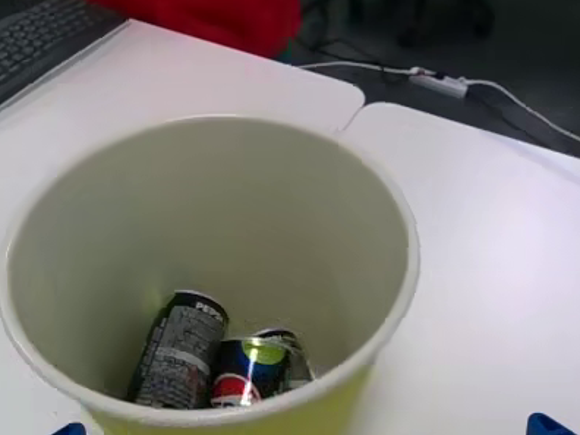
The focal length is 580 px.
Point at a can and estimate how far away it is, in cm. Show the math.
Location: (240, 374)
Opposite edges: (214, 369), (285, 378)
Span in the image = √((285 - 214)² + (378 - 369)²) = 72 px
Physical span ≈ 4.8 cm
Distance from the camera = focal length · physical span / span in the image = 580 · 4.8 / 72 = 38.7 cm
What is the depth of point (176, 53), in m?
0.833
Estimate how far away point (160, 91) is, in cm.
76.8
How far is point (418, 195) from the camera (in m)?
0.650
